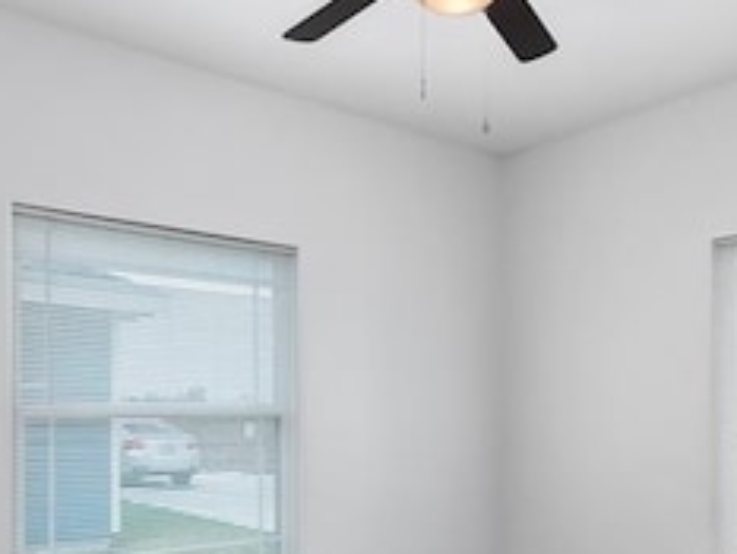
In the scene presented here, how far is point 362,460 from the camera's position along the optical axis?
4111mm

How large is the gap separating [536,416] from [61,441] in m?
2.34

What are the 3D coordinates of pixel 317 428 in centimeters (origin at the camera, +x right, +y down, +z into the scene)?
(-22, 73, 399)

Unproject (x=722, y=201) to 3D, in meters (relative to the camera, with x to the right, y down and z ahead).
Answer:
(1.55, -0.31, 3.73)

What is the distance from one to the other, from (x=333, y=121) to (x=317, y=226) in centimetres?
51

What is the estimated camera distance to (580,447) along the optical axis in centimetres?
420

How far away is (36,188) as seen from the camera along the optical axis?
3379 millimetres

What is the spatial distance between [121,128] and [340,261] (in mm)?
1125

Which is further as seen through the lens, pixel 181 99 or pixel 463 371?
pixel 463 371

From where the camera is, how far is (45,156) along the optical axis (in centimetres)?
343

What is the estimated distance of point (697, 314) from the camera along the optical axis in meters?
3.77

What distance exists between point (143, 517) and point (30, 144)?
1492 millimetres

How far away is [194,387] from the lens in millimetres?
3718

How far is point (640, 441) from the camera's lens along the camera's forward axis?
12.9 ft

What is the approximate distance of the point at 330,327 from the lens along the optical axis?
411 centimetres

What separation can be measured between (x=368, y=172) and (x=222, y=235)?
2.89ft

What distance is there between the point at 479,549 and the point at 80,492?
7.00 feet

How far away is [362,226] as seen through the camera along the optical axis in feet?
14.1

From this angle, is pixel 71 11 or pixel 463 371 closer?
pixel 71 11

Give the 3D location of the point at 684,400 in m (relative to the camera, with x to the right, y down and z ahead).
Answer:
(1.44, 0.57, 3.76)
